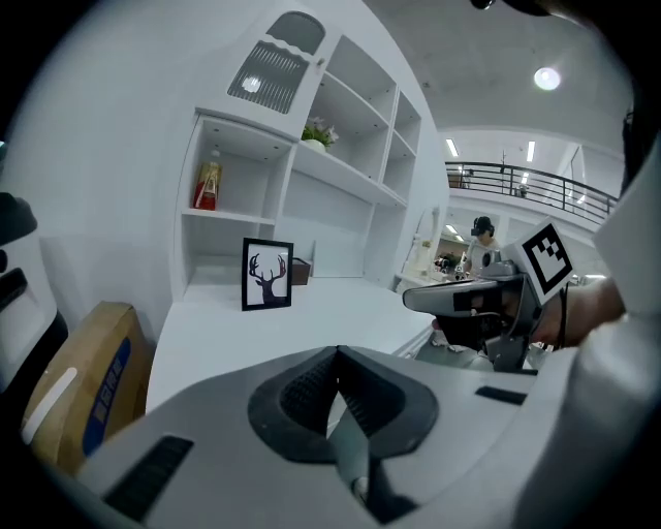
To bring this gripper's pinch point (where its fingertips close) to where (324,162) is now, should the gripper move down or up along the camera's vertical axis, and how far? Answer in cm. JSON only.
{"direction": "up", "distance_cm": 43.5}

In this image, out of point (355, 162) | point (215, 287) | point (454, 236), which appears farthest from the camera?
point (454, 236)

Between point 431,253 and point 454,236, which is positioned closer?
point 431,253

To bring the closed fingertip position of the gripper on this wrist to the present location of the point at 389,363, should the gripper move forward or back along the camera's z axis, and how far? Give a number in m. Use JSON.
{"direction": "back", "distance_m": 0.034}

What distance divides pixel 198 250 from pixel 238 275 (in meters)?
0.188

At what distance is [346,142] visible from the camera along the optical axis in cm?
71.4

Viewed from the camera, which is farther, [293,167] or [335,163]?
[293,167]

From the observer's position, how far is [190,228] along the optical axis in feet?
1.295

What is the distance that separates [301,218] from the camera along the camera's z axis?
0.736m

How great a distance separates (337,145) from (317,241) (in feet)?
1.738

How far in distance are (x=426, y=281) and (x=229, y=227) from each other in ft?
5.577

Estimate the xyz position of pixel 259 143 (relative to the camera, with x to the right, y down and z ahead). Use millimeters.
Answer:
(-221, -377, 373)

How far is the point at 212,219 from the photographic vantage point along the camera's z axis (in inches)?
19.74

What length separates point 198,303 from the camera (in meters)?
0.351

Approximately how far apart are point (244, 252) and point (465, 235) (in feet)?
16.598

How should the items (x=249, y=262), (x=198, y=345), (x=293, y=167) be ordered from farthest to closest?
(x=293, y=167) → (x=249, y=262) → (x=198, y=345)

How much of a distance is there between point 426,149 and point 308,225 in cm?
141.4

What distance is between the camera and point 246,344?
0.282 m

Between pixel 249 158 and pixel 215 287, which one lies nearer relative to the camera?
pixel 215 287

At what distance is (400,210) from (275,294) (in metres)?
0.825

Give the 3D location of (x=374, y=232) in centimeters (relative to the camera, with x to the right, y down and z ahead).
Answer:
(27.9, -22.9, 100.7)

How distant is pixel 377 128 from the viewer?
1.958 ft

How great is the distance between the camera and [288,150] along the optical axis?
0.403 metres

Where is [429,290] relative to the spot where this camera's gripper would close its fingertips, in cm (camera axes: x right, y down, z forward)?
(9.4, -2.8, 3.8)

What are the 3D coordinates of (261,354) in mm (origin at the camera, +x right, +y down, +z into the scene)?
(-141, 175, 270)

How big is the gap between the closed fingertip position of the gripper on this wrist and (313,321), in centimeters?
34.8

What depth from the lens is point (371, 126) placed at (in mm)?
594
